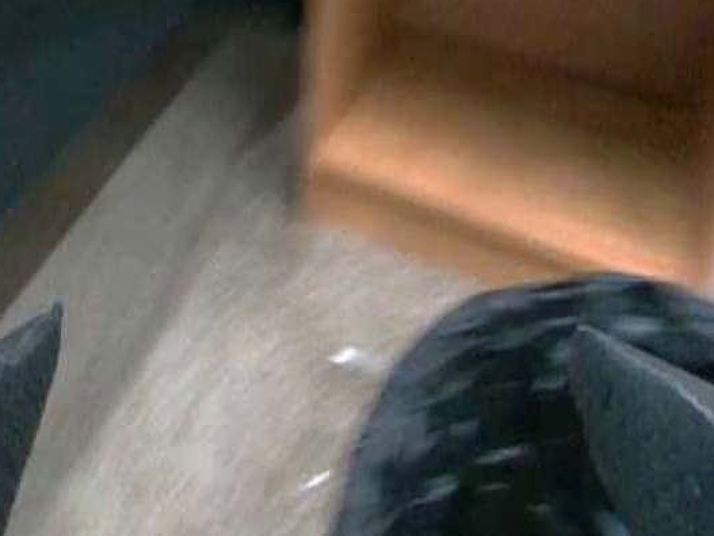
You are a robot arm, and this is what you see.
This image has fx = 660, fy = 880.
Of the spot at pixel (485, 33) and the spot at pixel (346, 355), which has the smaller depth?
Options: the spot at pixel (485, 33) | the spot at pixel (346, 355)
the spot at pixel (346, 355)
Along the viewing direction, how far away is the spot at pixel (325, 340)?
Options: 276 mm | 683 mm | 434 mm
683 mm
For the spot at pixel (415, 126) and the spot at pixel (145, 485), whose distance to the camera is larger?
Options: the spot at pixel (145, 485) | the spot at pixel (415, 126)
the spot at pixel (415, 126)
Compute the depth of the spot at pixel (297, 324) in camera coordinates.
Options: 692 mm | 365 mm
692 mm
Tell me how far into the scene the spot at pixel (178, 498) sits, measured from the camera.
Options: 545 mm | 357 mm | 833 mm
545 mm
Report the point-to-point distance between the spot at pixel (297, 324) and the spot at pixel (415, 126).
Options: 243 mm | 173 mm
243 mm
